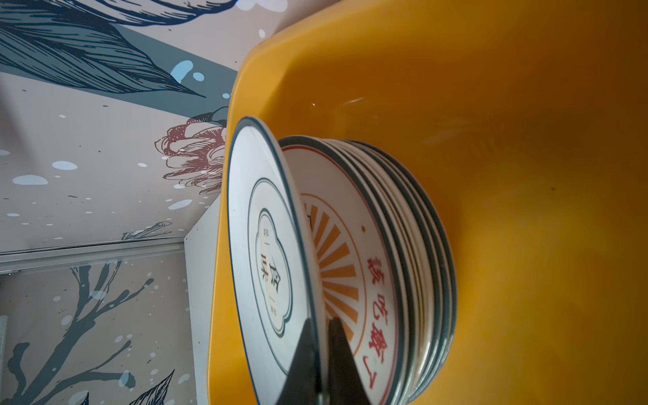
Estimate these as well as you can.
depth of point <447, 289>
approx. 109 millimetres
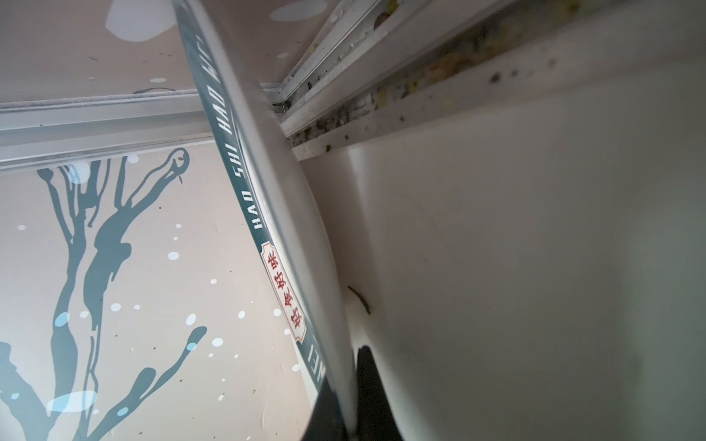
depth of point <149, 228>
approx. 237 millimetres
